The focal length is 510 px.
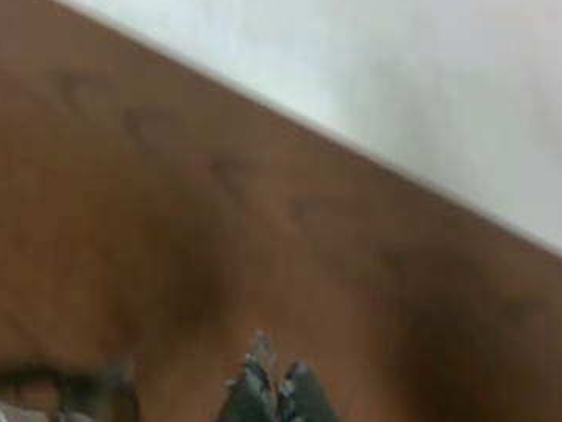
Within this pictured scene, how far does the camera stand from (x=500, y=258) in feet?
1.754

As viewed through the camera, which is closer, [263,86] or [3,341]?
[3,341]

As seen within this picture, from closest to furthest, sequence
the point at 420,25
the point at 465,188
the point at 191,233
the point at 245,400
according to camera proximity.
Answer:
the point at 245,400, the point at 420,25, the point at 191,233, the point at 465,188

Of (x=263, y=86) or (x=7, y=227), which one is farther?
(x=263, y=86)

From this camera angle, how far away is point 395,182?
1.842 feet

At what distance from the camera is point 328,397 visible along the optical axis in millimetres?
431

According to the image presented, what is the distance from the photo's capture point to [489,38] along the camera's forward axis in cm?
41.7

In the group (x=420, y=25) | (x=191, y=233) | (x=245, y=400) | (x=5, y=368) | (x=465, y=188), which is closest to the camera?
(x=245, y=400)

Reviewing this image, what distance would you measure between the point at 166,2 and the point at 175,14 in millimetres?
15

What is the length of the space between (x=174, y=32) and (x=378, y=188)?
11.26 inches

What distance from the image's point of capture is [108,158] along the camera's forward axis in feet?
1.684

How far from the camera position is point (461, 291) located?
1.660 ft

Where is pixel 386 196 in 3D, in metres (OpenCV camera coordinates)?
(0.113, -0.016, 0.550)

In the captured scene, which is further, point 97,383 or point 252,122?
point 252,122

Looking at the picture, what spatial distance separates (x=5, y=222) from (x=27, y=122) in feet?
0.388

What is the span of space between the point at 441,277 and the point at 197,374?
0.257 metres

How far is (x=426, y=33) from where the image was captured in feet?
1.438

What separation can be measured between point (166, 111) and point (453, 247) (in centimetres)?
34.0

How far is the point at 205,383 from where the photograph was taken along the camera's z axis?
0.419 metres

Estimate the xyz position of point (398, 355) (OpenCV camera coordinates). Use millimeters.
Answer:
(107, 132, 461)

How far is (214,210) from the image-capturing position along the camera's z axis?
0.504 meters

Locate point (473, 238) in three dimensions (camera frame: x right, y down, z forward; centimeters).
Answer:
(20.4, 2.9, 54.2)

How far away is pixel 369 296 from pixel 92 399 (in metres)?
0.262
